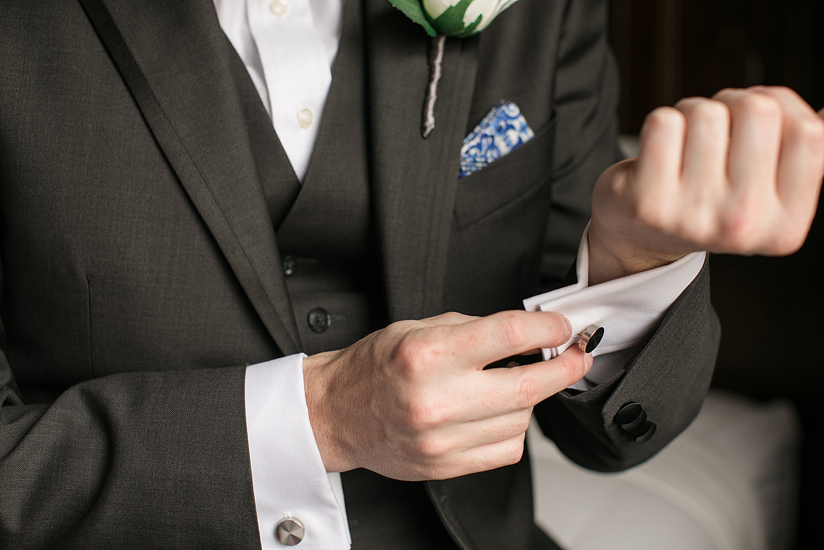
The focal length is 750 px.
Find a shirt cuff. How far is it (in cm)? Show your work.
Position in the image: (617, 306)
Endpoints: (543, 350), (703, 265)
Size in pixels = √((703 - 543)² + (350 - 265)²) = 181 px
Actual size ≈ 9.8 cm
Distance from the camera = focal length · actual size / size in pixels = 750 · 9.8 / 181 = 40.6 cm
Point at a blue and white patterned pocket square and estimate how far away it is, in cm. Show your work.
Position in the image: (494, 138)
Endpoints: (460, 176), (521, 114)
Size in pixels = √((521 - 460)² + (176 - 114)²) = 87 px
Actual size ≈ 6.1 cm
Distance from the camera = focal length · actual size / size in pixels = 750 · 6.1 / 87 = 52.6 cm
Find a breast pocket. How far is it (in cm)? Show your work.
Position in the image: (506, 179)
Endpoints: (455, 219), (555, 138)
Size in pixels = √((555 - 455)² + (219 - 138)²) = 129 px
Actual size ≈ 9.0 cm
Distance from the camera = focal length · actual size / size in pixels = 750 · 9.0 / 129 = 52.3 cm
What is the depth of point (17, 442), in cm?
40.4
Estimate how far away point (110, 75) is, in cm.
44.5
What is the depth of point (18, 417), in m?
0.420
